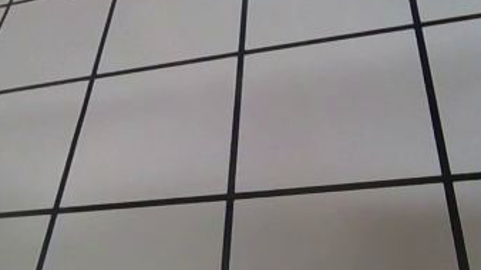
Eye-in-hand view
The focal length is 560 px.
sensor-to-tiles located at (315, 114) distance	29.2 centimeters
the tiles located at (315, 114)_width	9.4 centimeters
